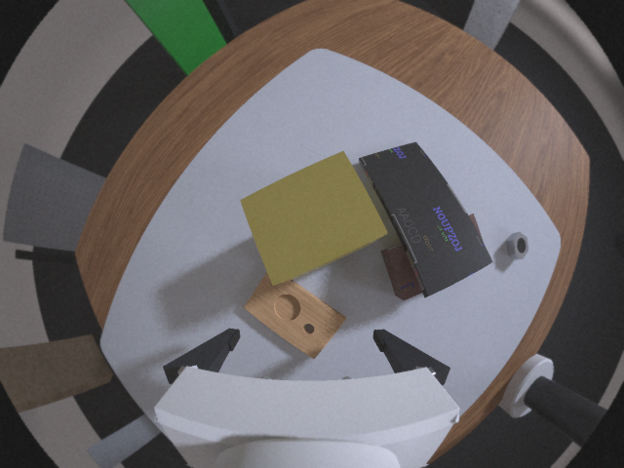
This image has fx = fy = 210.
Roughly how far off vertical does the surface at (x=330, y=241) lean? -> About 90°
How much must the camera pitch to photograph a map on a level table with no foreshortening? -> About 11°
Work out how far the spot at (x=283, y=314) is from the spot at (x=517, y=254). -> About 0.246 m
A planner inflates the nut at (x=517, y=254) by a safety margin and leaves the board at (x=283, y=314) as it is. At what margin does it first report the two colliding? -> About 0.189 m
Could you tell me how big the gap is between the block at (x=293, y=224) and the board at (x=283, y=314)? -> About 0.006 m
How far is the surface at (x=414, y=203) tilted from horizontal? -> About 17°
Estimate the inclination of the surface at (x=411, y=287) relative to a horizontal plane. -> About 0°
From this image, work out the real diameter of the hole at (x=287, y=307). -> About 0.024 m
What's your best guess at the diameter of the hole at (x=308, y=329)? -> About 0.010 m
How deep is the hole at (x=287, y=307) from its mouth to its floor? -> About 0.004 m
